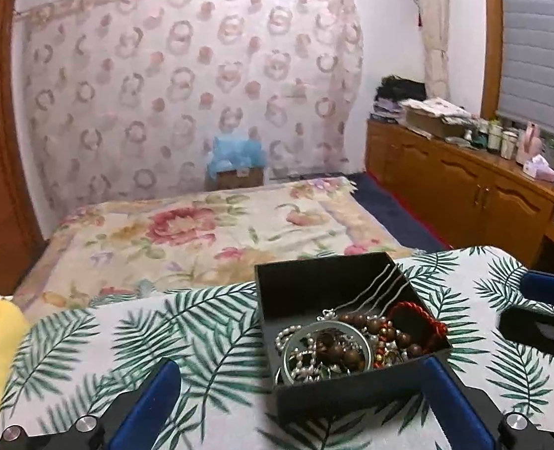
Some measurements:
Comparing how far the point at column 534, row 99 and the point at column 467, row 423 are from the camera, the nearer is the point at column 467, row 423.
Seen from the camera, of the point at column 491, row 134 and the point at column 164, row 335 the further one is the point at column 491, row 134.
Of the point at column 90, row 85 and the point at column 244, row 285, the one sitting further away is the point at column 90, row 85.
